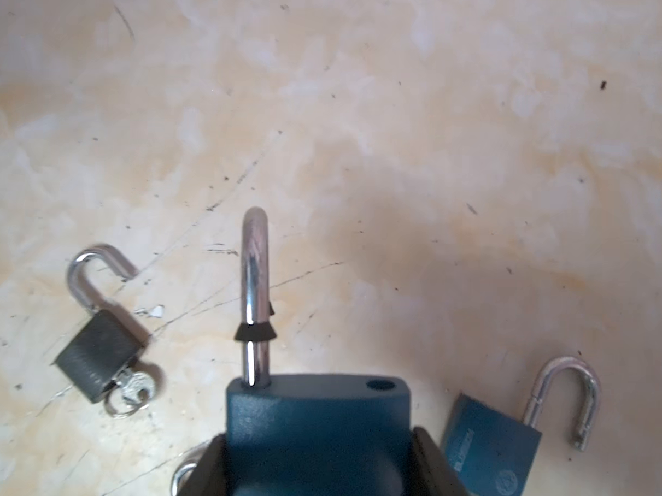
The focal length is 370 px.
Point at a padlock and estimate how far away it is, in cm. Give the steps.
Pixel: (317, 432)
Edges: (227, 389), (409, 391)
Size in pixels = √((409 - 227)² + (391 - 389)²) = 182 px
Physical size ≈ 4.2 cm
Distance from the camera = focal length × physical size / size in pixels = 370 × 4.2 / 182 = 8.5 cm
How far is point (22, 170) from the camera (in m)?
0.203
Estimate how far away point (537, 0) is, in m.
0.204
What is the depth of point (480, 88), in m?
0.198
